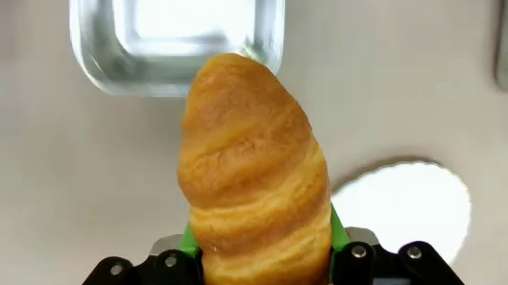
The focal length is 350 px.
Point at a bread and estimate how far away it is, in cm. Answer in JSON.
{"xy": [253, 178], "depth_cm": 9.9}
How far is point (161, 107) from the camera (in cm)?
27.2
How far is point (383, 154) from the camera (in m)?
0.305
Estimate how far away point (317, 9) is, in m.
0.256
